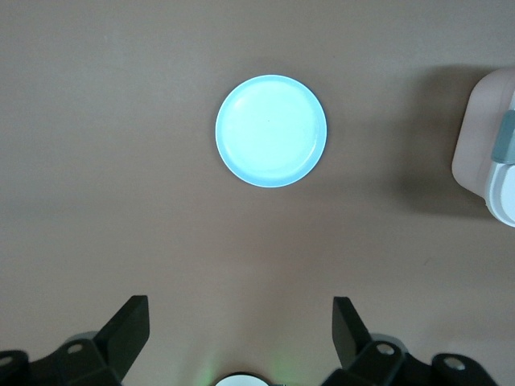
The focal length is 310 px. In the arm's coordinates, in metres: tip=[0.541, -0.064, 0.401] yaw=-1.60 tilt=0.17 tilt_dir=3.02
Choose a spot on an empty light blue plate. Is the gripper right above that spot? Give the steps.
Empty light blue plate: pixel (272, 131)
Where the gripper would land: (257, 172)
Gap right in the picture ≈ 0.027 m
Gap up in the picture ≈ 0.072 m
Picture right, in the arm's axes = (cos(yaw), sin(yaw)) = (cos(-1.60), sin(-1.60)) = (-0.029, -1.000)
Picture up, in the arm's axes = (-sin(yaw), cos(yaw)) = (1.000, -0.029)
Move = gap right × picture right + gap up × picture up = 0.027 × (-0.029, -1.000) + 0.072 × (1.000, -0.029) = (0.071, -0.029) m
New position = tip + move = (0.541, -0.064) + (0.071, -0.029) = (0.612, -0.093) m
Distance to move = √(0.071² + (-0.029)²) = 0.077 m
Lined up (within 0.02 m)? 0.077 ≥ 0.02, so no
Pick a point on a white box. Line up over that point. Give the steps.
White box: pixel (491, 161)
Where the gripper would land: (257, 172)
Gap right in the picture ≈ 0.319 m
Gap up in the picture ≈ 0.033 m
Picture right, in the arm's axes = (cos(yaw), sin(yaw)) = (cos(-1.60), sin(-1.60)) = (-0.029, -1.000)
Picture up, in the arm's axes = (-sin(yaw), cos(yaw)) = (1.000, -0.029)
Move = gap right × picture right + gap up × picture up = 0.319 × (-0.029, -1.000) + 0.033 × (1.000, -0.029) = (0.024, -0.320) m
New position = tip + move = (0.541, -0.064) + (0.024, -0.320) = (0.565, -0.384) m
Distance to move = √(0.024² + (-0.320)²) = 0.321 m
Lined up before moving (within 0.02 m)? 0.321 ≥ 0.02, so no
